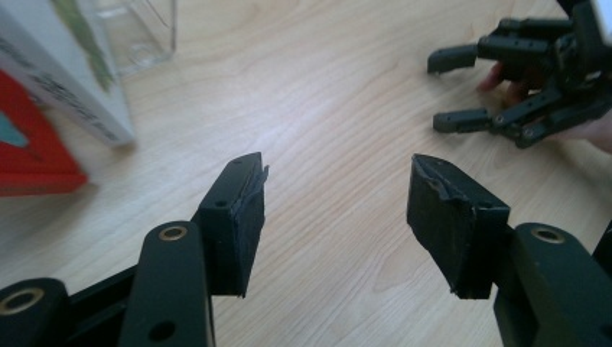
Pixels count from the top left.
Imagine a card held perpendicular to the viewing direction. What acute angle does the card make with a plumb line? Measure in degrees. 63
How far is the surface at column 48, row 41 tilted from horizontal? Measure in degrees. 80
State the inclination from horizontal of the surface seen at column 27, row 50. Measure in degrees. 90
